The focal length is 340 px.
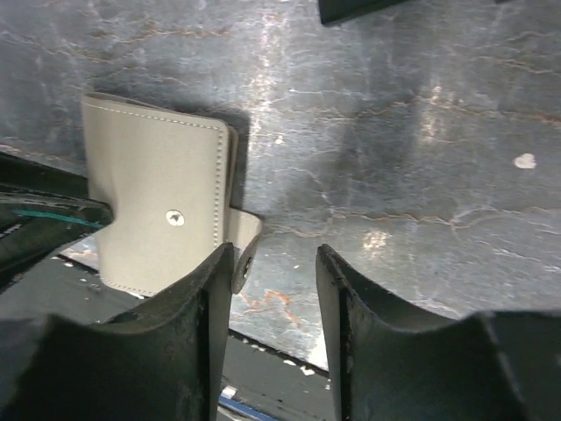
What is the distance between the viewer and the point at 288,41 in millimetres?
136

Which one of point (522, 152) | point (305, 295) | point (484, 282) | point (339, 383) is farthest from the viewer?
point (305, 295)

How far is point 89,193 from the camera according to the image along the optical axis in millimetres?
180

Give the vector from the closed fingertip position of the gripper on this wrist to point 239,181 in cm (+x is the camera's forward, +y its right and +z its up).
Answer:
(1.9, -1.7, 3.3)

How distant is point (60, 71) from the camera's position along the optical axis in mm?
169

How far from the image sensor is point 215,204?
6.35 inches

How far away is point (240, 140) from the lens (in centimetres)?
16.0

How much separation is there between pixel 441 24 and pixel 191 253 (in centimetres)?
14.6

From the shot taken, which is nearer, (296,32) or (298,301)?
(296,32)

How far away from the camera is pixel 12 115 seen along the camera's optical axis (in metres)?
0.189

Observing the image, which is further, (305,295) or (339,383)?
(305,295)

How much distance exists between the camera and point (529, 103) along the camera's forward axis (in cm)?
12.4

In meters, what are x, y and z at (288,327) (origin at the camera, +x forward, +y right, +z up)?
(0.200, 0.006, -0.067)

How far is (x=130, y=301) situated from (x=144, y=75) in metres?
0.145

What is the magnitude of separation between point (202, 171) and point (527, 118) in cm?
13.1

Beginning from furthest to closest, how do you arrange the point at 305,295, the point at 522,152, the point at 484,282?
the point at 305,295, the point at 484,282, the point at 522,152

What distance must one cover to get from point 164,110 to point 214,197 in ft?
0.146

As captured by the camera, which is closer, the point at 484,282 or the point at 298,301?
the point at 484,282

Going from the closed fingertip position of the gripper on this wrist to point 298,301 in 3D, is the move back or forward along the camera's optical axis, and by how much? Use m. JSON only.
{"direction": "forward", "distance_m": 0.040}

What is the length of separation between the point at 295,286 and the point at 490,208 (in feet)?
0.327

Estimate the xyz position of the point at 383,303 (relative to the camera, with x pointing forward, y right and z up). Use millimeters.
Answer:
(84, 26, -23)

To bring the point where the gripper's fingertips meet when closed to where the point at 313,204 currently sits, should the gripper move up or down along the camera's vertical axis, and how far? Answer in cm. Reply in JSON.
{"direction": "up", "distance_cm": 2.1}

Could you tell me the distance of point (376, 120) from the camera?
14.0 centimetres

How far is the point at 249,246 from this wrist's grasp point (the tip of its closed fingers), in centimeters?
3.0

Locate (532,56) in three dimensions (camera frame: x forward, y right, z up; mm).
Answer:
(118, 88, 54)

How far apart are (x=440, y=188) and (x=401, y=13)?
0.228 ft

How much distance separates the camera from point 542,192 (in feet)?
0.442
